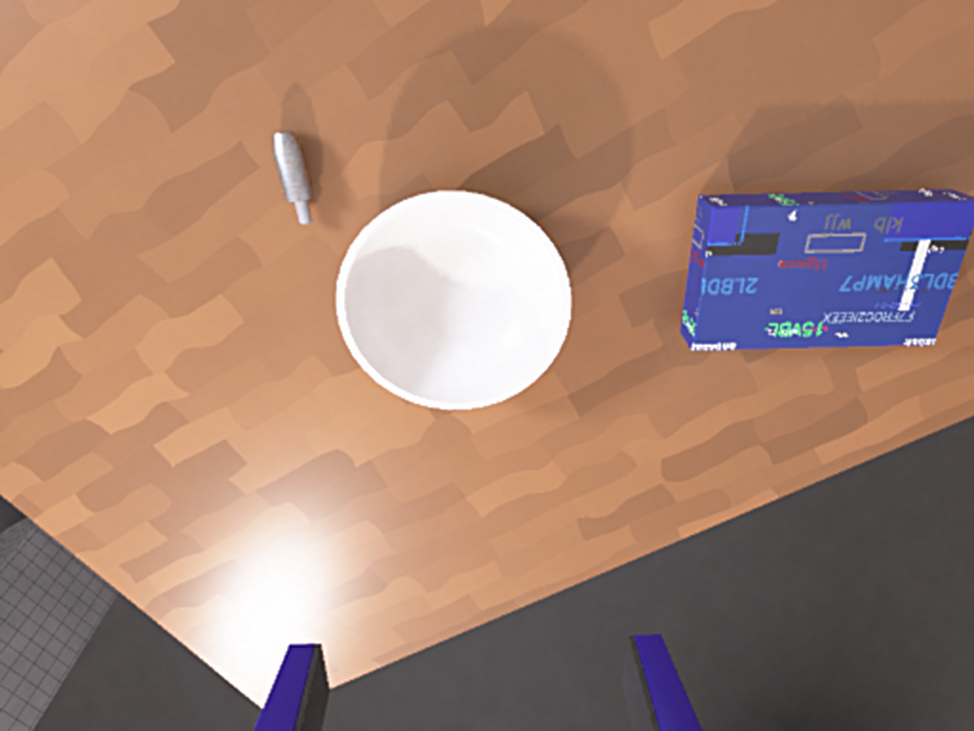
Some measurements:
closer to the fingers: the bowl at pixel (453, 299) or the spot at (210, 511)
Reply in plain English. Of the bowl at pixel (453, 299) and the spot at (210, 511), the one the claw is nearest to is the bowl at pixel (453, 299).
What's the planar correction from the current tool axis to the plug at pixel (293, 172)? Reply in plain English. Relative to where the gripper currently aims, the plug at pixel (293, 172) lies 7.2 centimeters left and 5.2 centimeters up.
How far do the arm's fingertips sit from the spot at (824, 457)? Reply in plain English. Distance from the claw tips to the spot at (824, 457) is estimated at 29.5 centimeters.
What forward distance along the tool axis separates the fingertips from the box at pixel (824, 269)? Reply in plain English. Moving straight along its axis, the tool tip reaches the level of the box at pixel (824, 269) after 17.9 centimeters.
